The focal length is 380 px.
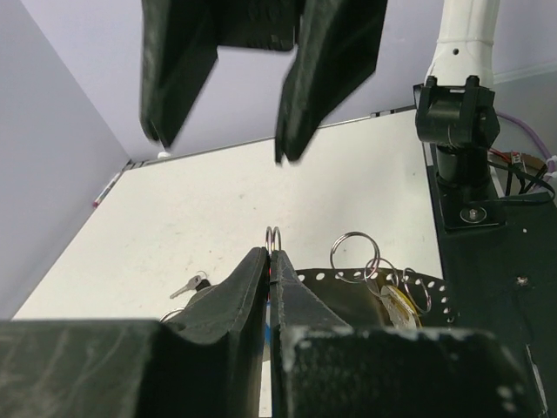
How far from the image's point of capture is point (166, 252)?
2.105 feet

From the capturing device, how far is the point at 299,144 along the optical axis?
12.3 centimetres

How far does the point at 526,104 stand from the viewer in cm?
60.7

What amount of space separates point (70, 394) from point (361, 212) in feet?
1.77

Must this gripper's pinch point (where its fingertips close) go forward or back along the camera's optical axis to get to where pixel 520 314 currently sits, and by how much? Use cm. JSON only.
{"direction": "forward", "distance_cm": 21.4}

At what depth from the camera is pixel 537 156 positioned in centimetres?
51.6

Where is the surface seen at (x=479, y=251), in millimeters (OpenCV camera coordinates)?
(233, 49, 432)

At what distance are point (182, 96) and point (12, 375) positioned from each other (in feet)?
0.43

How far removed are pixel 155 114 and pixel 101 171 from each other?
90.9 cm

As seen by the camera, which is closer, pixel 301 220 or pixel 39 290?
pixel 301 220

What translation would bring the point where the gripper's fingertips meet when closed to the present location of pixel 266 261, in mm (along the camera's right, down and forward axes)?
(-1, 2, -1)

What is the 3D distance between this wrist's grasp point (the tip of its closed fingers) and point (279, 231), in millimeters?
435

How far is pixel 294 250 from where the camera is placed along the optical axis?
1.774 ft

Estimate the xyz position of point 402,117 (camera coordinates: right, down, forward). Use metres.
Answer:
(0.235, -0.173, 0.710)

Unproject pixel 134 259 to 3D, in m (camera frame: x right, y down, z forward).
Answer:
(-0.252, 0.089, 0.659)

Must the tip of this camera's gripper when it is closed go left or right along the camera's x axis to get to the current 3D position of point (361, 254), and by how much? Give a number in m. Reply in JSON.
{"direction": "right", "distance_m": 0.113}

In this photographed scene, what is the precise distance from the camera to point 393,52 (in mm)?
721

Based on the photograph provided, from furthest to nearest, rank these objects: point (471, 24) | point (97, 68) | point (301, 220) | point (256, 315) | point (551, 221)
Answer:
point (97, 68) → point (301, 220) → point (551, 221) → point (471, 24) → point (256, 315)

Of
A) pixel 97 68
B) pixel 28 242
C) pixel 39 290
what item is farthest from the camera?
pixel 97 68

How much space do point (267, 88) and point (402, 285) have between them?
0.54 m

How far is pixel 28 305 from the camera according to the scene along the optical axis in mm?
670

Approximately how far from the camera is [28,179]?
0.76m

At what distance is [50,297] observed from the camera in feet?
2.18

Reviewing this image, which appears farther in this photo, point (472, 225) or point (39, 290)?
point (39, 290)

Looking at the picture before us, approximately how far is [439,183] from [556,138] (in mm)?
186

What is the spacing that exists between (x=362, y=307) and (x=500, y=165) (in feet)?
0.92

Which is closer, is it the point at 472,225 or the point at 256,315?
the point at 256,315
